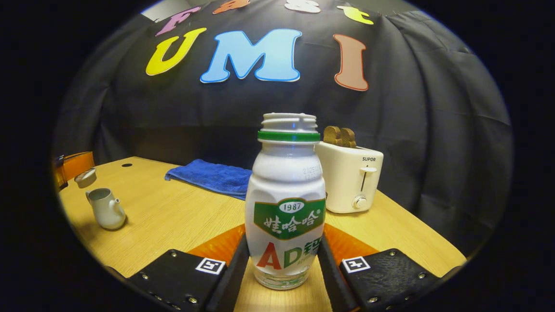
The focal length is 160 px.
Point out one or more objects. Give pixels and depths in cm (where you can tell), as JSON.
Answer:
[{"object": "white toaster", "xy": [351, 178], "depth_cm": 27.6}, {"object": "white water bottle", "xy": [286, 197]}, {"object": "pale teapot", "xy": [106, 208]}, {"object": "lid", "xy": [86, 177]}, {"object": "wooden table", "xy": [175, 217], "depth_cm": 22.4}]

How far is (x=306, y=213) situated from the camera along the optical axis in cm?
8.3

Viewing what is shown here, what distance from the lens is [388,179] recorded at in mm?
493

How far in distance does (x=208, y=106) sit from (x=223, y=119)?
0.08 metres

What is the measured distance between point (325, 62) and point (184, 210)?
0.65m

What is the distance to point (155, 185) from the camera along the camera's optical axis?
33.3 centimetres

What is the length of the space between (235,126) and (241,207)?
30.1cm

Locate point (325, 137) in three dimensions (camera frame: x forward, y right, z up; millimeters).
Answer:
(397, 129, 57)

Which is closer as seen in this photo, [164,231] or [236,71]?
[164,231]

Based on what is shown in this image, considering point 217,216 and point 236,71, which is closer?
point 217,216

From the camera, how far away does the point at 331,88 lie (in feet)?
1.52

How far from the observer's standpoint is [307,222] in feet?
0.28

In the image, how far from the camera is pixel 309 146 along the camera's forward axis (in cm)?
8.9

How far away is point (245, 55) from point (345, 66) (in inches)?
14.44

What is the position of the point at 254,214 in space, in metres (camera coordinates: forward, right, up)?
(0.088, -0.014, -0.041)

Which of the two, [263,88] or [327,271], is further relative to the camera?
[263,88]

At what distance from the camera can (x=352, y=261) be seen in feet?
0.20

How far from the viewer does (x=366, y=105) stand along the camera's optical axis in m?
0.48
